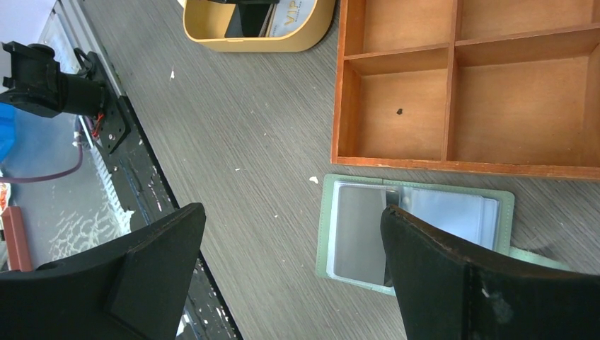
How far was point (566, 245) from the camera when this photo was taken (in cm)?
21.6

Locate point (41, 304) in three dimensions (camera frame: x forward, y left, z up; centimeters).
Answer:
(5.5, 4.7, -2.4)

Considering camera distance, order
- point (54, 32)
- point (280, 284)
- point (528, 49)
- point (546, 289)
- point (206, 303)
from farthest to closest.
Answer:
point (54, 32) → point (206, 303) → point (280, 284) → point (528, 49) → point (546, 289)

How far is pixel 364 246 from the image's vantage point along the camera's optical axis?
0.28m

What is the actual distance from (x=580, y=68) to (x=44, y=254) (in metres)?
0.87

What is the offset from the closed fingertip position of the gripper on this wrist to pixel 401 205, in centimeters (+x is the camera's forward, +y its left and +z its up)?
(12.0, -9.6, -0.9)

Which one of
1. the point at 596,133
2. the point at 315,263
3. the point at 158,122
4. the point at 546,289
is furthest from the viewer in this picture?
the point at 158,122

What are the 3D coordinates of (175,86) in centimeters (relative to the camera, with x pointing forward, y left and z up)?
(44.2, 17.5, 12.6)

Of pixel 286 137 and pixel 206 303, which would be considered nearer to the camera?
pixel 286 137

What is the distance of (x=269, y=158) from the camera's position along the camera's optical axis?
1.155ft

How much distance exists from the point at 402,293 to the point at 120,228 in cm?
50.0

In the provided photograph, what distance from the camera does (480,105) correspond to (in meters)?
0.24

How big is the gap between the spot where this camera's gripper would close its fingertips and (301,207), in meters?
0.18

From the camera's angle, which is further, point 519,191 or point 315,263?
point 315,263

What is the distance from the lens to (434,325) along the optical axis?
0.09m

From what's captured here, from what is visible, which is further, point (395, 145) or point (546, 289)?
point (395, 145)

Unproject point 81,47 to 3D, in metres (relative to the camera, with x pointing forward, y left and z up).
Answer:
(0.589, 0.418, 0.247)

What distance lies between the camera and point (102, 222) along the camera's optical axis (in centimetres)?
52.4

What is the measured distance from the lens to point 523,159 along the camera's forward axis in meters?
0.23

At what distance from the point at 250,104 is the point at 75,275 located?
0.32m

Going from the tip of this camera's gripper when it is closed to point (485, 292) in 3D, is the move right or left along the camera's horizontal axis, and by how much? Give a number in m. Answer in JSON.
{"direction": "right", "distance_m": 0.045}

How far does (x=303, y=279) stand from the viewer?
1.065ft

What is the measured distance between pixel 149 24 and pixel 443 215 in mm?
501

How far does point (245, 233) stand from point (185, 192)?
0.385 feet

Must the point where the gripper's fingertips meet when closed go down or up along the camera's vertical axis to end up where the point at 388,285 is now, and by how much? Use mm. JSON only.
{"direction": "down", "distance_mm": 81}

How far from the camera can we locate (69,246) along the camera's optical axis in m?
0.58

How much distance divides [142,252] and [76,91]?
1.694 ft
